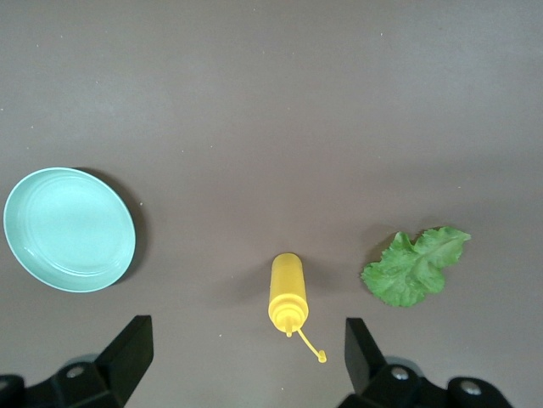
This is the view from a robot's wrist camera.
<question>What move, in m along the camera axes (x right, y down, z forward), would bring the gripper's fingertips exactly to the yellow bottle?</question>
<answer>(0.026, 0.059, 0.211)</answer>
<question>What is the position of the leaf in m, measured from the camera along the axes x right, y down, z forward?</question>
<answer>(0.210, 0.107, 0.508)</answer>
